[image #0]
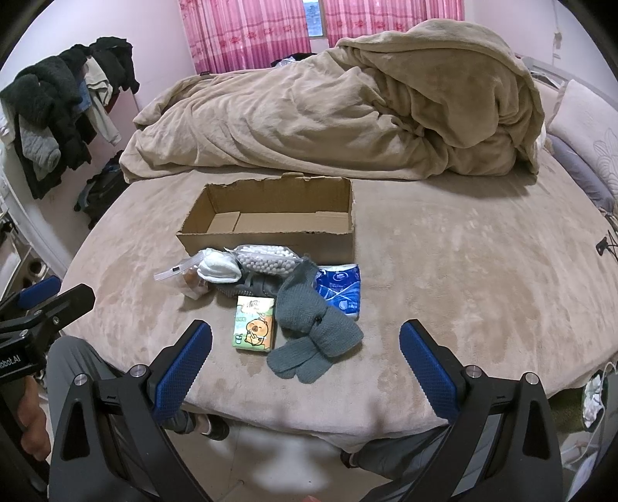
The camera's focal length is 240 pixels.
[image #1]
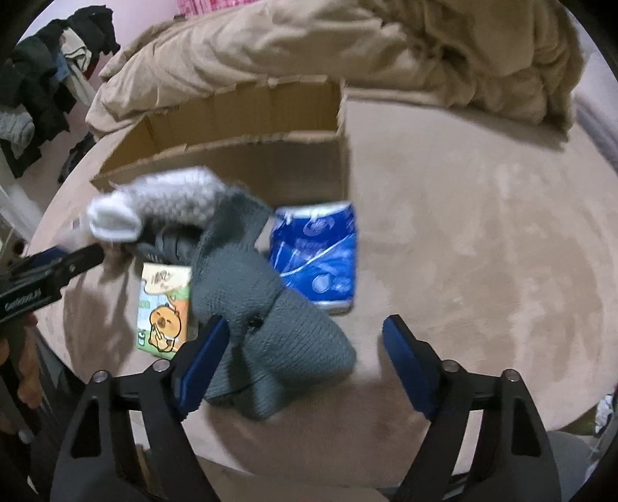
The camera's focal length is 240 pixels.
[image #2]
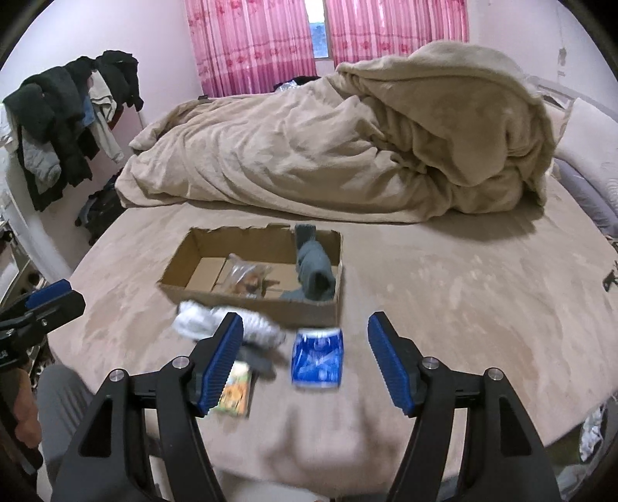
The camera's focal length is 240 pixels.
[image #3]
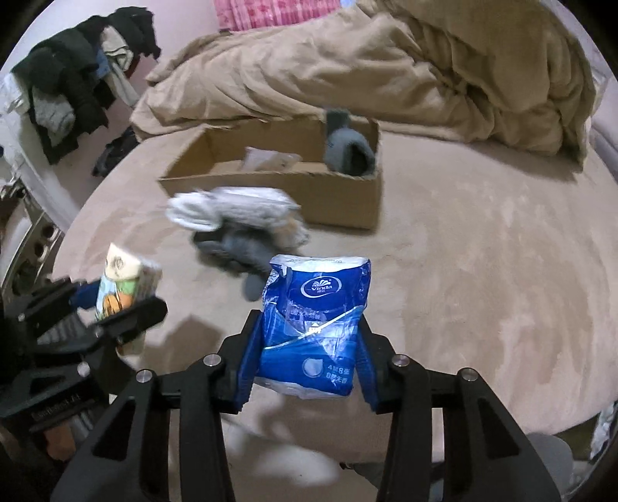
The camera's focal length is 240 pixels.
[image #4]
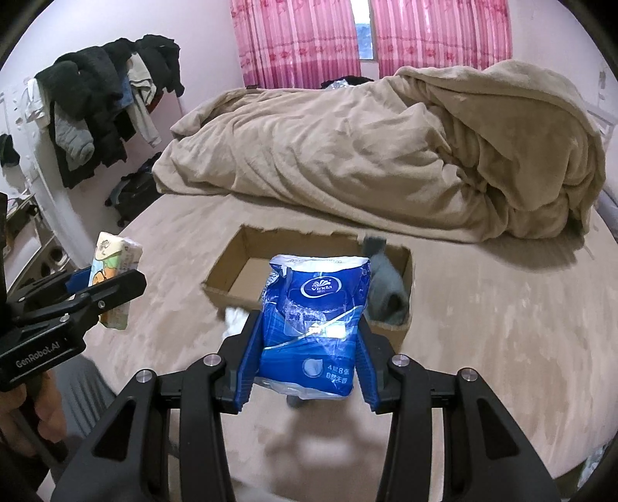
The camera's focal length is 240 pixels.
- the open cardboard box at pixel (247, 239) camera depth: 36.7 cm
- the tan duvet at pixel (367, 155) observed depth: 37.4 cm
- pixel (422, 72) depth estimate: 31.9 cm
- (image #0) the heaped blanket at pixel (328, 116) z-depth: 39.4 cm
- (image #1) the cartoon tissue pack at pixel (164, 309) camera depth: 13.1 cm
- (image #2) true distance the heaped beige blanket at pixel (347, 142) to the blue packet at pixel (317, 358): 33.9 cm
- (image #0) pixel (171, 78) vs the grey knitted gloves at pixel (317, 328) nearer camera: the grey knitted gloves at pixel (317, 328)
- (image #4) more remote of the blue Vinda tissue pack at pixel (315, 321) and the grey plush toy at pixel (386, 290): the grey plush toy
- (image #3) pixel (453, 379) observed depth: 6.7 cm
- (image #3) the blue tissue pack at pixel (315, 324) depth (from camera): 10.0 cm
